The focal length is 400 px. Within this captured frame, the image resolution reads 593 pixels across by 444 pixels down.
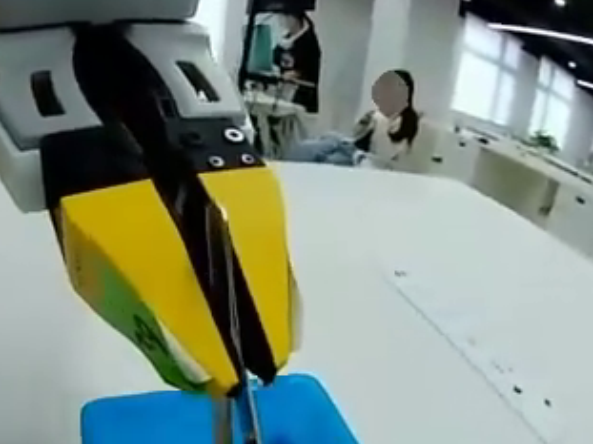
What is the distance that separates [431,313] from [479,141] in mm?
2872

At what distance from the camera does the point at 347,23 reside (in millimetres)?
4393

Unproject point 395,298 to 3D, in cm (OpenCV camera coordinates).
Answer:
(10.4, 7.7, 40.7)

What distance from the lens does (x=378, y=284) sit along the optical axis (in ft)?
1.398

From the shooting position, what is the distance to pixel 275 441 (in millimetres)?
204

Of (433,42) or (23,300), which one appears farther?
(433,42)

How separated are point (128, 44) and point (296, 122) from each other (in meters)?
2.331

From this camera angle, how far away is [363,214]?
63.9 cm

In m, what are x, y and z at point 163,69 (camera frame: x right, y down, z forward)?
(-0.041, -0.050, 0.118)

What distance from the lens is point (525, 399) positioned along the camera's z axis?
0.282 meters

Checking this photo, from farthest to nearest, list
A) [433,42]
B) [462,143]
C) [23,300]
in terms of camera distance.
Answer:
[433,42] → [462,143] → [23,300]

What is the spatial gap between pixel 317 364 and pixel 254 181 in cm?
22.4

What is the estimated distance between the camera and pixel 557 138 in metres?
5.324

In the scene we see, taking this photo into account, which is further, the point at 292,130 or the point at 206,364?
the point at 292,130

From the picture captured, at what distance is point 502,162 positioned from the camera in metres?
2.757

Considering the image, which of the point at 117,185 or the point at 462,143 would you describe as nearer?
the point at 117,185

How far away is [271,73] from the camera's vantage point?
1.837 m

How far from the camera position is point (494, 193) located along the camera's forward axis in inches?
112.07

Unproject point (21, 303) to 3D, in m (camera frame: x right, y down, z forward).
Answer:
(-0.231, 0.064, 0.279)

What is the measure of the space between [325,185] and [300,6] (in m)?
1.331

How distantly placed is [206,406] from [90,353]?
12.4 centimetres

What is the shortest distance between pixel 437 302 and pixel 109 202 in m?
0.397

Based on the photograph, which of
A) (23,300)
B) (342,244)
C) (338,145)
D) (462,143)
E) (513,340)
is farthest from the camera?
(462,143)
